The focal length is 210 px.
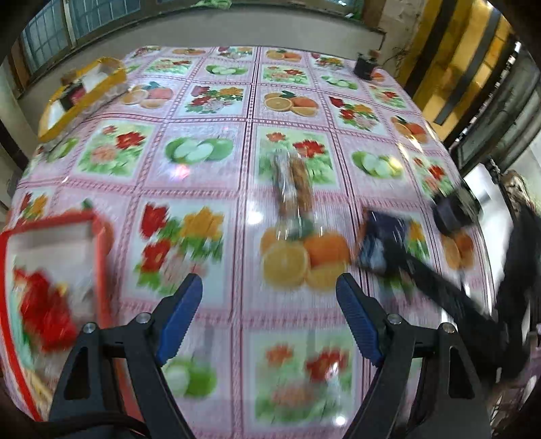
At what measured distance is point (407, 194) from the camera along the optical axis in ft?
0.786

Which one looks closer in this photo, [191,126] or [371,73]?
[191,126]

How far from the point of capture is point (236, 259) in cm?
18.5

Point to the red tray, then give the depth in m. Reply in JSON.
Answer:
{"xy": [101, 243], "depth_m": 0.135}

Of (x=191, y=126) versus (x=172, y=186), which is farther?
(x=191, y=126)

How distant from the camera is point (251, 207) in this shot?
0.209 meters

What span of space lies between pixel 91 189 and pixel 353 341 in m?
0.327

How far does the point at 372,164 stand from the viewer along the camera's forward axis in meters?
0.254

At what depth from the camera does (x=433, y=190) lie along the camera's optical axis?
0.822 feet

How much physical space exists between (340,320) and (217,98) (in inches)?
13.65

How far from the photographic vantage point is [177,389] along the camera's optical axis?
0.418ft

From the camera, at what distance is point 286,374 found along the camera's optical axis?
0.475 feet

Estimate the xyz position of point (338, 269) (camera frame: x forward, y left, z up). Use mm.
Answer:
(189, -67, -45)

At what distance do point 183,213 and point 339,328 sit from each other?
18.7cm

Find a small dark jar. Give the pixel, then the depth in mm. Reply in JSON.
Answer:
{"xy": [365, 66], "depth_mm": 365}

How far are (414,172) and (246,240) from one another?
27.5 cm

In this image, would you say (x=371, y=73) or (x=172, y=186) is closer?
(x=172, y=186)

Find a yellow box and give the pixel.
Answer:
(81,94)

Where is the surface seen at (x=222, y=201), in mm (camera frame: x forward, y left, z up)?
(208, 46, 22)

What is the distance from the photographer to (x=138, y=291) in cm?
16.1
